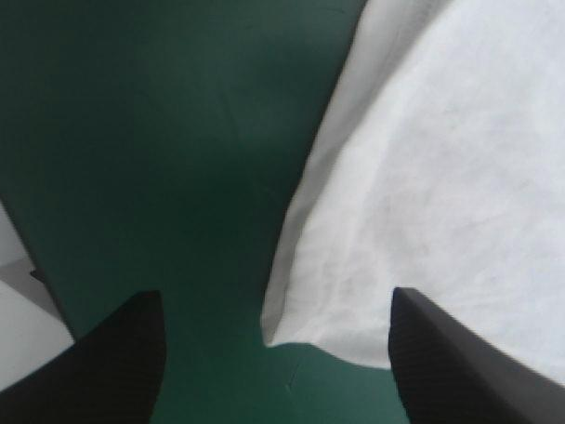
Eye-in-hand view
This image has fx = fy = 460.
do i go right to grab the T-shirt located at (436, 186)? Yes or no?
Yes.
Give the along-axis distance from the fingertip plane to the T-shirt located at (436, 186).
Approximately 3.1 cm.
